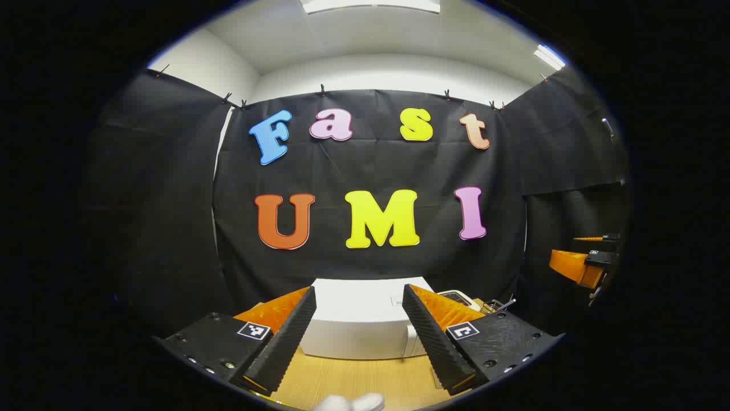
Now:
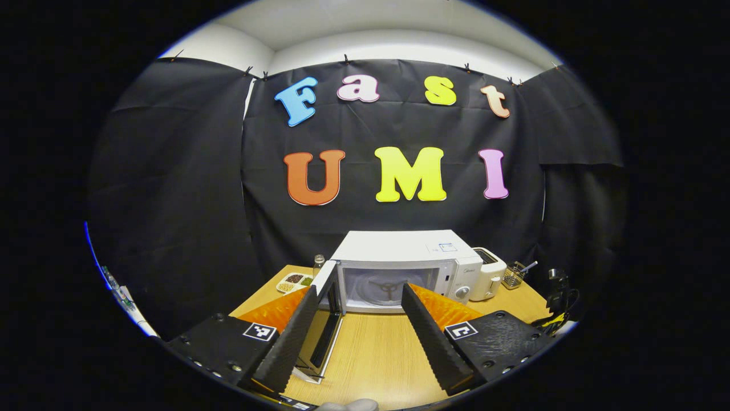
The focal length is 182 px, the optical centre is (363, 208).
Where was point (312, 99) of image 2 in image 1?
[285, 136]
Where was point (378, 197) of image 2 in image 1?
[348, 244]
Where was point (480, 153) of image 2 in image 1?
[456, 192]
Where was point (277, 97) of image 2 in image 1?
[251, 131]
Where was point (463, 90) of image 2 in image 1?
[441, 122]
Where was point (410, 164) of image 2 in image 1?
[382, 209]
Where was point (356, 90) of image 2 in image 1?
[329, 127]
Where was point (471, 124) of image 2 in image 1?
[448, 160]
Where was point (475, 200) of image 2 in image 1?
[450, 242]
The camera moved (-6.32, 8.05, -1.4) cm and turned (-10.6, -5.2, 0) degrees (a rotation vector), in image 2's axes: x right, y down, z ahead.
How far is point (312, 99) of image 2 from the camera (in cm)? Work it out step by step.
Same point in image 1: (285, 136)
Lens distortion: too large to triangulate
Depth by eye ≈ 76.7 cm
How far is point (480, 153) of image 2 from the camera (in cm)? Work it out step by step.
Same point in image 1: (456, 192)
Lens distortion: too large to triangulate
Depth by eye ≈ 74.9 cm
